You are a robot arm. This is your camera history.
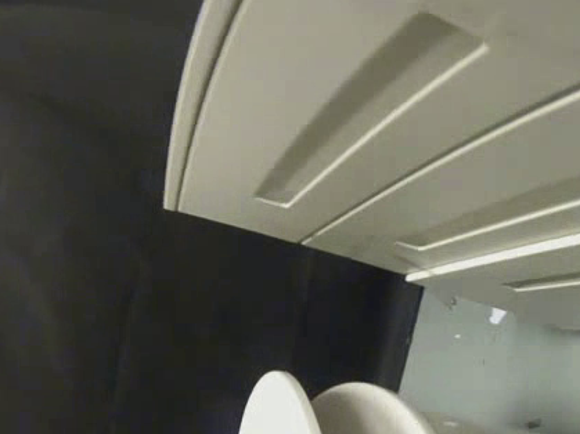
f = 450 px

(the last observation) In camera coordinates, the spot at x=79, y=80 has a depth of 69.5 cm.
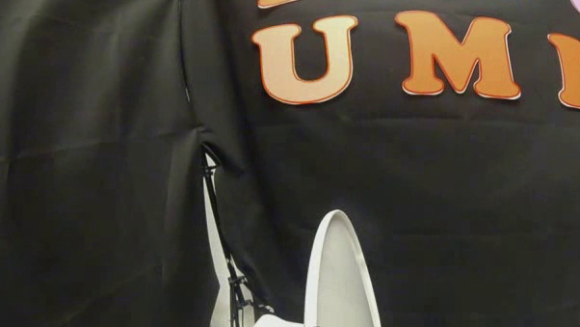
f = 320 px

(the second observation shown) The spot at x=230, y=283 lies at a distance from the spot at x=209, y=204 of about 38.3 cm.
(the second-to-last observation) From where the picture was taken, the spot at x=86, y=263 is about 68.0 cm away.
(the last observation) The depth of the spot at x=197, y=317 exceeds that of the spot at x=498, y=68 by 17.2 cm.
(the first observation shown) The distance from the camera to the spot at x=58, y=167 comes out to 67.5 cm.
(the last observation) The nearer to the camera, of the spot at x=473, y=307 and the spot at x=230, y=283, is the spot at x=473, y=307.
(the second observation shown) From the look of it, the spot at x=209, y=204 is 118.2 cm from the camera.
